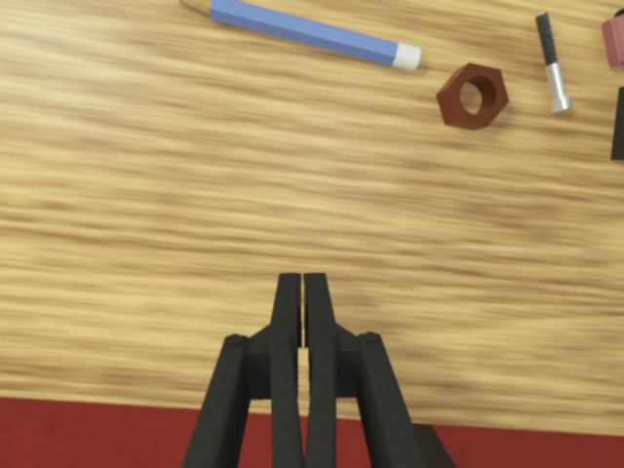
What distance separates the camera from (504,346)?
0.21 metres

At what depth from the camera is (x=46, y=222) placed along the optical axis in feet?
0.61

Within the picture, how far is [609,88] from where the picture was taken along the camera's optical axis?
0.20m

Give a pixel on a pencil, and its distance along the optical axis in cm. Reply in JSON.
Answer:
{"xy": [309, 32], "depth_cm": 17.5}

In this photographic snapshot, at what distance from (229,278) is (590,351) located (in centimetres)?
19.5

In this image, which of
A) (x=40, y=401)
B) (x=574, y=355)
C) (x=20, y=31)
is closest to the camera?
(x=20, y=31)

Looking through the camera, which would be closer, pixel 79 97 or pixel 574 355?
pixel 79 97

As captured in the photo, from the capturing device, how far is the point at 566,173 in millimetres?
202

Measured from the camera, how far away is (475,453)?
106.6 centimetres

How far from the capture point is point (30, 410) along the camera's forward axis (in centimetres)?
95.9

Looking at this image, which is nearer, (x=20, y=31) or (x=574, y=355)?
(x=20, y=31)

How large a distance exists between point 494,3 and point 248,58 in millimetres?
118

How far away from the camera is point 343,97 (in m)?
0.19

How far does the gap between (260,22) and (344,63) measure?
41 mm

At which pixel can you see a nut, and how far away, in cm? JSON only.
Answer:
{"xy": [487, 90], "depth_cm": 18.7}

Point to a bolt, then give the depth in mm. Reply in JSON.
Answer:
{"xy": [552, 65], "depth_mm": 187}

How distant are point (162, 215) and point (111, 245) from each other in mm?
28

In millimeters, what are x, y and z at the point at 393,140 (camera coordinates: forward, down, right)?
(193, -45, 39)

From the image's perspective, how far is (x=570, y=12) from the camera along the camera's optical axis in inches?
7.54

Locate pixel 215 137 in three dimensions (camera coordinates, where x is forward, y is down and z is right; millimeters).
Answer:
(187, -45, -45)
